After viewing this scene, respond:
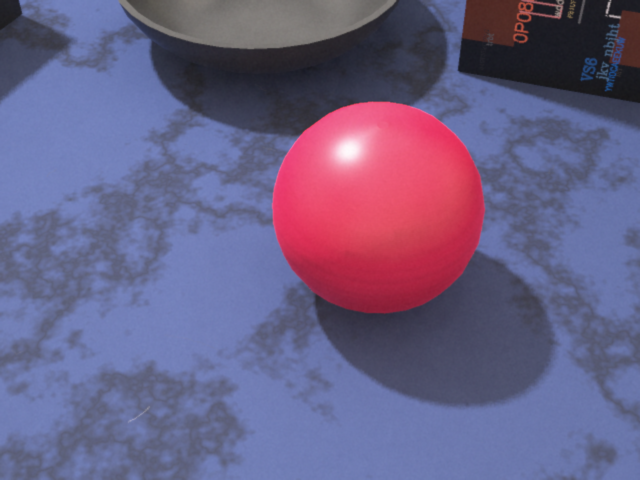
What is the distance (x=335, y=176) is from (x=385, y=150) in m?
0.016

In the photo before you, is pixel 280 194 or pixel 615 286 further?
pixel 615 286

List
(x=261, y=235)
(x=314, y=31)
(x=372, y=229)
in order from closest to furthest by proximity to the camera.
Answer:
(x=372, y=229) → (x=261, y=235) → (x=314, y=31)

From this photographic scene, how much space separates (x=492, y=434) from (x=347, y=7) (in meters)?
0.227

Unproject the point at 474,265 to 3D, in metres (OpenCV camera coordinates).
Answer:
(0.054, 0.009, 0.335)

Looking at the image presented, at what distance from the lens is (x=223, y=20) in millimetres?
436

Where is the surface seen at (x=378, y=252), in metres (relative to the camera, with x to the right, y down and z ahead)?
(0.017, 0.004, 0.276)

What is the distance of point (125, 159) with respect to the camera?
0.374m

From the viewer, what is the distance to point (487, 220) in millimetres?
350

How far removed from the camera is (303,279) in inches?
11.73

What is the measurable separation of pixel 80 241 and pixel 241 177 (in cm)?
6.5

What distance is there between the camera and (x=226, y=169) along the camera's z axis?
0.370 m

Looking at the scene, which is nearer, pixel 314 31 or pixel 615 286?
pixel 615 286

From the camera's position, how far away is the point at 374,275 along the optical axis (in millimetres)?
280

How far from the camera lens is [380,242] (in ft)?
0.901

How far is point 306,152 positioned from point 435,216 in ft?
0.142

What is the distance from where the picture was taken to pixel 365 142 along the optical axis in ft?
0.914

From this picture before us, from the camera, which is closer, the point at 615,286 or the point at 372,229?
the point at 372,229

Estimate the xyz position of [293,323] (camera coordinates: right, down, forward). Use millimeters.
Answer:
(-9, 27, 316)

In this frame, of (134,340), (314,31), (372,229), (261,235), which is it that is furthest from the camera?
(314,31)

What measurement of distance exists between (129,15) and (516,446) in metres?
0.230

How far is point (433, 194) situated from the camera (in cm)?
27.6
